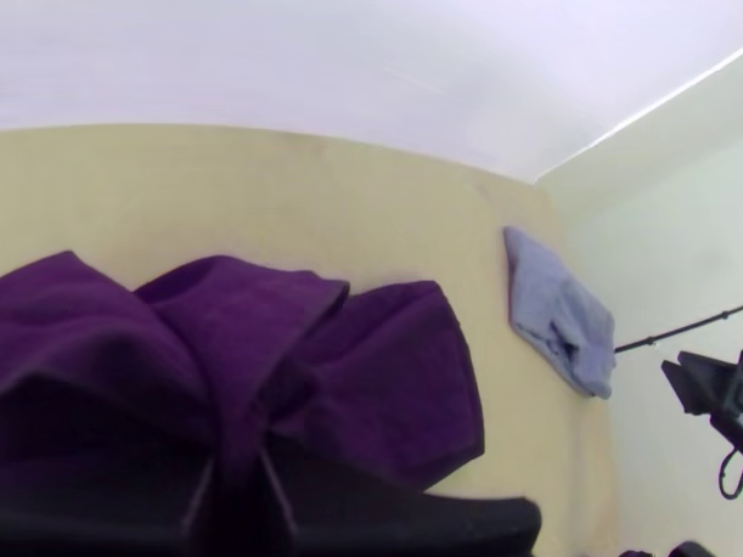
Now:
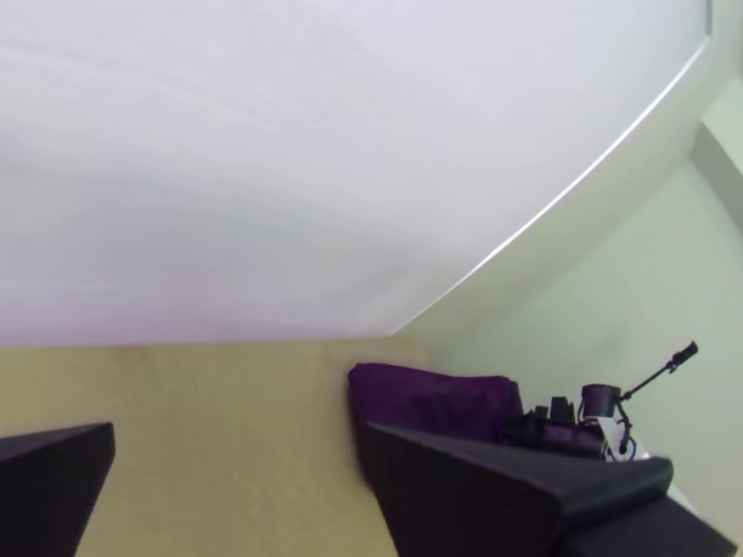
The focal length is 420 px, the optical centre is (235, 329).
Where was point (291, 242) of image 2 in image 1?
[445, 64]
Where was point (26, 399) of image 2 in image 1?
[188, 181]
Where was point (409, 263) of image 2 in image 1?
[547, 114]
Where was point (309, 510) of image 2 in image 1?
[473, 336]
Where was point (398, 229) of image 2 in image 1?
[543, 74]
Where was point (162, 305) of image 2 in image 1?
[310, 117]
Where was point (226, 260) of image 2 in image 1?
[382, 73]
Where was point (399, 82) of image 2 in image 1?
out of view
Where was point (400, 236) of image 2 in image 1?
[544, 82]
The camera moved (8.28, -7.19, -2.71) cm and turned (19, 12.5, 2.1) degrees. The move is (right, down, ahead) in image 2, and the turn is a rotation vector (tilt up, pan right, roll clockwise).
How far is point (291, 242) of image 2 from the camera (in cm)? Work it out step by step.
Same point in image 1: (445, 64)
Lens distortion: too large to triangulate
Depth ≈ 60.9 cm
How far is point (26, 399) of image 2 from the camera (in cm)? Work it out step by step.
Same point in image 1: (188, 181)
Lens distortion: too large to triangulate
Depth ≈ 34.9 cm
